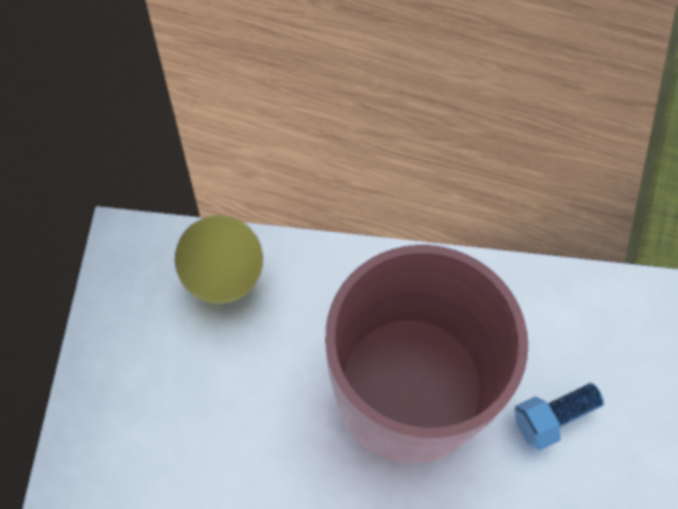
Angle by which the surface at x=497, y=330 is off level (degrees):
86
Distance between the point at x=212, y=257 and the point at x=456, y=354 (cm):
11.6
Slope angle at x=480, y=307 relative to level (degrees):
86
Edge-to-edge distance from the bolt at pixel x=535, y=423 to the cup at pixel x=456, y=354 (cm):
1.2
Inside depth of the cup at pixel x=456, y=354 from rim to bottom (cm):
6.4
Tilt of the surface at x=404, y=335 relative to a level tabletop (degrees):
0
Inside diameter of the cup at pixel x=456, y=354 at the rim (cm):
6.9
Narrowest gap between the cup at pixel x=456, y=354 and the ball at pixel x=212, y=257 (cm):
4.6
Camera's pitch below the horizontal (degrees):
66
